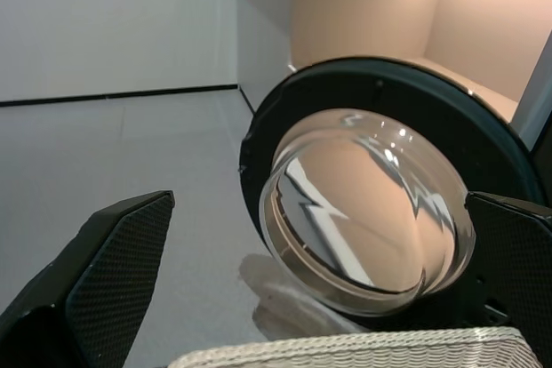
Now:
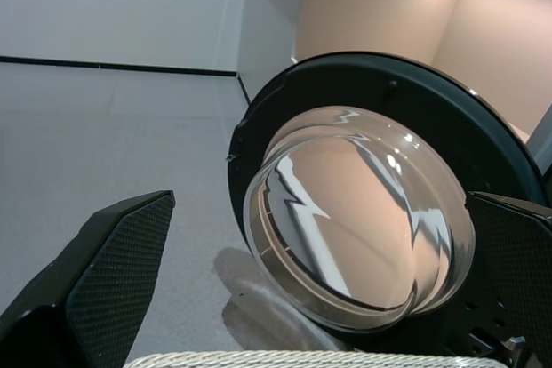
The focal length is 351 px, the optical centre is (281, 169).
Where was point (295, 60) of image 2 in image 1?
[292, 67]
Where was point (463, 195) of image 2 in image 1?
[460, 180]
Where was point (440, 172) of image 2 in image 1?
[434, 158]
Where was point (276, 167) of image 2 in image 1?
[286, 172]
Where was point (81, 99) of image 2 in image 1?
[94, 130]
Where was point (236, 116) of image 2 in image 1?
[242, 124]
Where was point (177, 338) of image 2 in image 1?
[213, 344]
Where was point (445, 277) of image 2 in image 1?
[452, 258]
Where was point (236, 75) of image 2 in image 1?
[238, 87]
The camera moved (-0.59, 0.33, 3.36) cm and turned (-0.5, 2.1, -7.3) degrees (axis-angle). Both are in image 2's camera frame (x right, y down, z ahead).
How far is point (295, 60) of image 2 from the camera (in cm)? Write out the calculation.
Match in image 1: (292, 67)
Lens distortion: small
Without the rotation = (292, 67) rotated by (0.5, -2.1, 7.3) degrees = (292, 65)
Parallax in y = 65 - 60 = 5 px, too small to triangulate
Depth by eye: about 102.0 cm
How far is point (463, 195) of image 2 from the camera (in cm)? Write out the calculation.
Match in image 1: (460, 180)
Lens distortion: small
Without the rotation = (460, 180) rotated by (0.5, -2.1, 7.3) degrees = (441, 198)
Parallax in x = 441 - 463 = -22 px
Pixels from centre = 441 - 281 = 160 px
Depth = (focal length * move right - pixels from centre * move ahead) / parallax = (351 * (-0.59) - 160 * 3.36) / (-22) = (-207.09 - 537.6) / (-22) = -744.69 / (-22) = 33.8 cm
